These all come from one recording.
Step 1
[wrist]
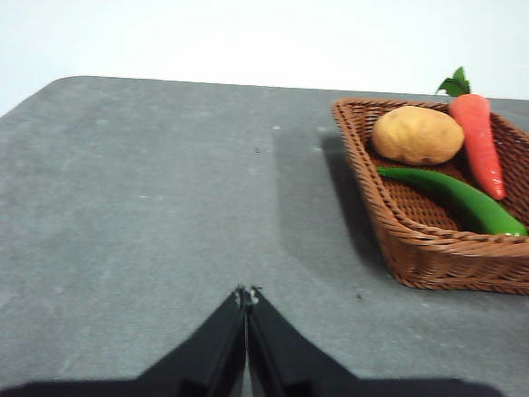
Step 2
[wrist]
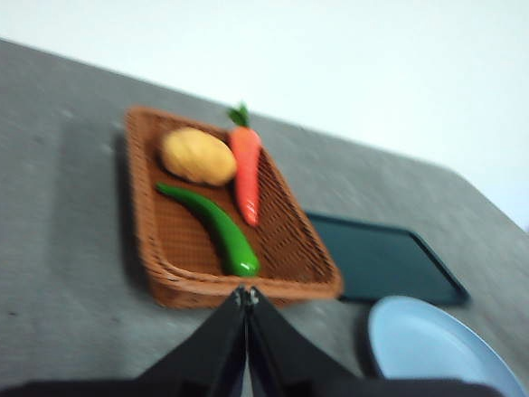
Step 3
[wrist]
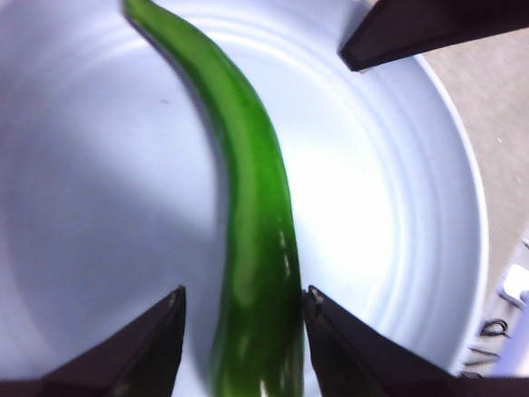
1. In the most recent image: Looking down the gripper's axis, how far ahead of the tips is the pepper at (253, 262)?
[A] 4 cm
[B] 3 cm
[B]
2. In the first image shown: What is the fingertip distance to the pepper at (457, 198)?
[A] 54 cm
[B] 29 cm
[B]
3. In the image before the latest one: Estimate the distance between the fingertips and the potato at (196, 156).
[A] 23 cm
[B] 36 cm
[B]
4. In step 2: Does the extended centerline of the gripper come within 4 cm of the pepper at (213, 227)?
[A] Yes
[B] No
[B]
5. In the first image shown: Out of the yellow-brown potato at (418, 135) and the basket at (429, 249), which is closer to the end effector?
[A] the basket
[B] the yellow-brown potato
[A]
